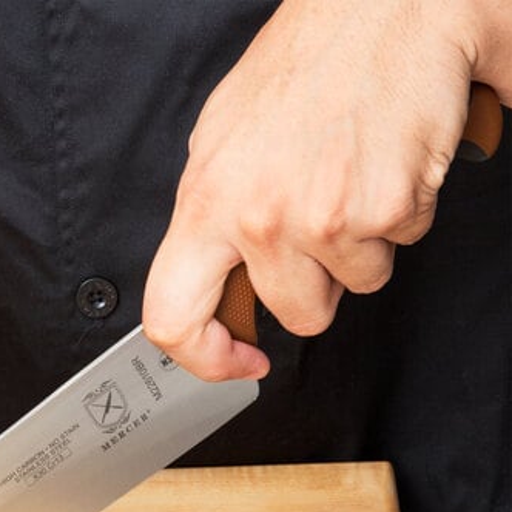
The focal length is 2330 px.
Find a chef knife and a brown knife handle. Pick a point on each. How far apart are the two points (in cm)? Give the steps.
Chef knife: at (48, 468), depth ≈ 85.3 cm
Brown knife handle: at (469, 148), depth ≈ 81.5 cm
Offset across the image ≈ 18.5 cm
Depth offset = 85.3 − 81.5 = 3.8 cm
Straight-line distance = √(offset across the image² + depth offset²) = √(18.5² + 3.8²) = 18.9 cm
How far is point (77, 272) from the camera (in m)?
1.04
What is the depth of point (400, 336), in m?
1.07
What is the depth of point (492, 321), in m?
1.07
